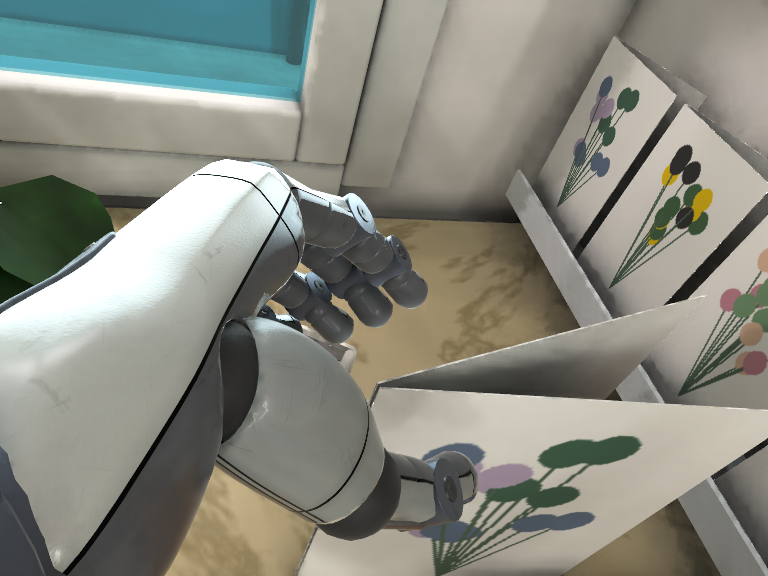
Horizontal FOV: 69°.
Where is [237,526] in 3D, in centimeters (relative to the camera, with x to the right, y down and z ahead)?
(-10.5, 17.1, 40.2)

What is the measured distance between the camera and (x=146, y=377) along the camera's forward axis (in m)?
0.079

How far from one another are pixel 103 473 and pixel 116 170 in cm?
56.5

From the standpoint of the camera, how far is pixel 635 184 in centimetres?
49.7

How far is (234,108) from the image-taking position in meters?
0.535

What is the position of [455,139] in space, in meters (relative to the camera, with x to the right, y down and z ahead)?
(0.084, -0.174, 0.659)

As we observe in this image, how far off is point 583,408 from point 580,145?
0.412 meters

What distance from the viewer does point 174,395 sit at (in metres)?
0.080

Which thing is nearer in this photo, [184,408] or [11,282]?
[184,408]

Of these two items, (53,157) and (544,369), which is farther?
(53,157)

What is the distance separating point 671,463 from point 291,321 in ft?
0.641

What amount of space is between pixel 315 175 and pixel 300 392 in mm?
547

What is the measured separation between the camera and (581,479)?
0.900 feet

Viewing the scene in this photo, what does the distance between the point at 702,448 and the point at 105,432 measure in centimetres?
26.9

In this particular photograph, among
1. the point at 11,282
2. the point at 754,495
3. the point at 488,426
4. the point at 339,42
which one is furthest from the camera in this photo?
the point at 339,42

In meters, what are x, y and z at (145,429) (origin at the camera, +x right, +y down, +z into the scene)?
(-0.032, 0.019, 0.075)

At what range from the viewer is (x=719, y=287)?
16.50 inches

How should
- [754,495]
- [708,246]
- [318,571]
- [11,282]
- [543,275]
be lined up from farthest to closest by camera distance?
[543,275]
[708,246]
[754,495]
[318,571]
[11,282]

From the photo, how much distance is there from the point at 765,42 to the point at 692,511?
37.2cm

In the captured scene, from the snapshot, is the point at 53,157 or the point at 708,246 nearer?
the point at 708,246

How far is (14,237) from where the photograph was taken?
24.6 centimetres

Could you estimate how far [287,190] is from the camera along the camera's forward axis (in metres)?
0.136

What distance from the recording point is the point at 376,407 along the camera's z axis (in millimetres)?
206
